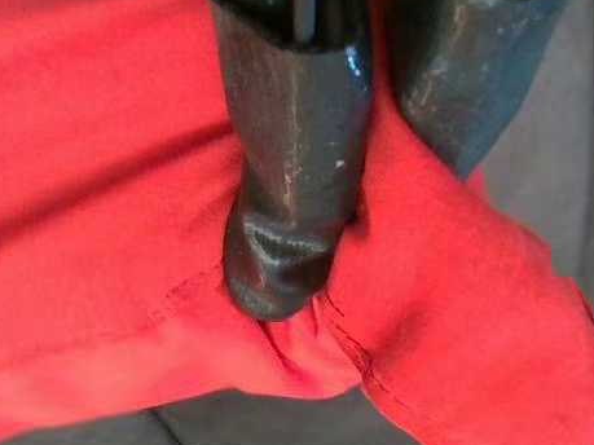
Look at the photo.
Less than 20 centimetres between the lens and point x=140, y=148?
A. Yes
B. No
A
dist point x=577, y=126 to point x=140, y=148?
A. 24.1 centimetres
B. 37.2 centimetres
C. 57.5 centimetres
B
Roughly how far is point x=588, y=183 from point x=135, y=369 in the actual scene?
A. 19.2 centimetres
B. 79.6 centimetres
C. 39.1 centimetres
C
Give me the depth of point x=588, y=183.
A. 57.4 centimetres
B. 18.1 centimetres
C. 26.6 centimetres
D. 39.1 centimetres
D
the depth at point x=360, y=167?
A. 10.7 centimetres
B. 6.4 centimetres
B
